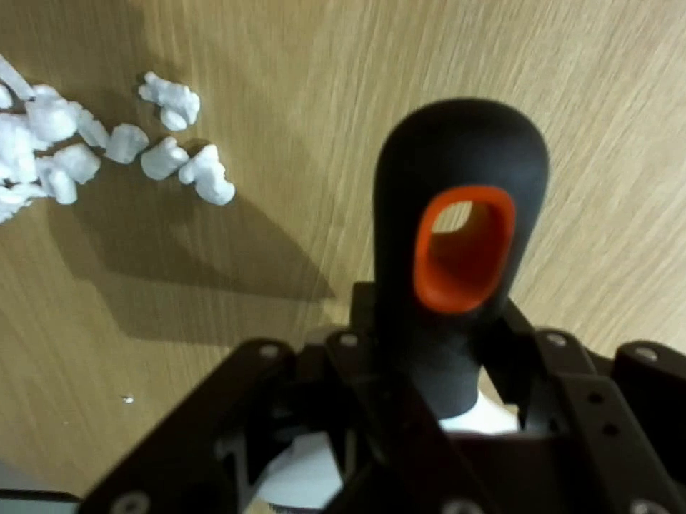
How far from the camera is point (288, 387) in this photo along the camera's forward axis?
0.115m

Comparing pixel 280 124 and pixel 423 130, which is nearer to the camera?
pixel 423 130

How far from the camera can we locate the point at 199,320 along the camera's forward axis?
39.0 centimetres

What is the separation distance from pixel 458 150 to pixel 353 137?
0.584 ft

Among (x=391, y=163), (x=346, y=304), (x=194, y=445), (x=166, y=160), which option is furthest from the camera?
(x=346, y=304)

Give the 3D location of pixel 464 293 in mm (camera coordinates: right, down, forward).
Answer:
(30, 9, 132)

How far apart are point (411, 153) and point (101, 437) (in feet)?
1.787

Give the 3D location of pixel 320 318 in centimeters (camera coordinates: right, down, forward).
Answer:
(-1.6, 4.4, 37.3)

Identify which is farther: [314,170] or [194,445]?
[314,170]

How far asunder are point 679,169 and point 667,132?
0.079ft

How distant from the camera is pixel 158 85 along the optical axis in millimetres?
263

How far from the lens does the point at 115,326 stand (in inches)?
16.09

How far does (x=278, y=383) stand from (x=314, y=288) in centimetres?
24.2

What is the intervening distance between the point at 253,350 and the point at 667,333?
32.2 cm

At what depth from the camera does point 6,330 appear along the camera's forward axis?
0.429 meters

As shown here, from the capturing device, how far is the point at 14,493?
1.182 m

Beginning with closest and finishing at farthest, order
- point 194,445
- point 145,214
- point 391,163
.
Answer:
point 194,445, point 391,163, point 145,214

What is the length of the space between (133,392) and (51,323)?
0.099 metres

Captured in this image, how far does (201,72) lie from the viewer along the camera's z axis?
26.3 cm

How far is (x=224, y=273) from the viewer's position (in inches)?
13.92

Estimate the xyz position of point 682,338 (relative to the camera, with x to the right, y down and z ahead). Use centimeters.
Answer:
(21.8, 5.3, 34.4)

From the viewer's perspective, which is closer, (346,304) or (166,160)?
(166,160)

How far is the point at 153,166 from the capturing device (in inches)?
11.72
